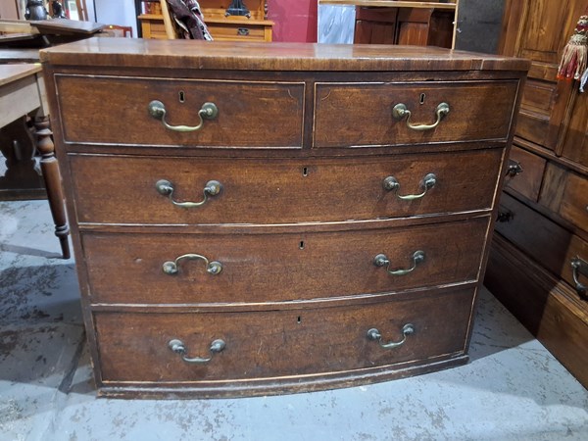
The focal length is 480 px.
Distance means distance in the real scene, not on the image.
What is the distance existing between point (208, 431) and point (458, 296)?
77 cm

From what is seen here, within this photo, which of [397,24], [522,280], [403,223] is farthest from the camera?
[397,24]

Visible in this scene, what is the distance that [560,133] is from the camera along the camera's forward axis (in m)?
1.49

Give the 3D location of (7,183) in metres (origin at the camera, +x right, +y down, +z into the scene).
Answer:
(-1.46, -0.19, 2.46)

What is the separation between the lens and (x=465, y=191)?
124 cm

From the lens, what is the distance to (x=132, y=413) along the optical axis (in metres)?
1.27

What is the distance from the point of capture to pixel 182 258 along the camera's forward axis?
1.15 m

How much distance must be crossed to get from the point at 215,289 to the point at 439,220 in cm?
60

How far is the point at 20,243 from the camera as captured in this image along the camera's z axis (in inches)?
81.9

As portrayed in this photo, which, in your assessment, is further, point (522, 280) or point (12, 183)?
point (12, 183)

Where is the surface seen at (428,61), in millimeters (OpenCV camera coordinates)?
(297, -351, 1064)

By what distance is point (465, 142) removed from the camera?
3.88 ft

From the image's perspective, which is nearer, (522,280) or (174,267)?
(174,267)

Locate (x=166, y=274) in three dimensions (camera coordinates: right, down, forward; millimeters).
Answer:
(-311, 132, 1176)

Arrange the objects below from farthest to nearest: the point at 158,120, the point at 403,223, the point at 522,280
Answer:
1. the point at 522,280
2. the point at 403,223
3. the point at 158,120

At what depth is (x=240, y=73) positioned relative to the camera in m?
1.00

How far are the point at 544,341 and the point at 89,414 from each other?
1403mm

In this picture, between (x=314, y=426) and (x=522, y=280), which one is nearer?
(x=314, y=426)

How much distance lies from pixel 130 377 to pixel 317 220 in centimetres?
66

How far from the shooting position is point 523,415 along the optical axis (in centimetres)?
131

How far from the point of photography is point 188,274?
46.5 inches

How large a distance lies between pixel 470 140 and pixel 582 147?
1.53ft

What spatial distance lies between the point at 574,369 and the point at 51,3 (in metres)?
3.38
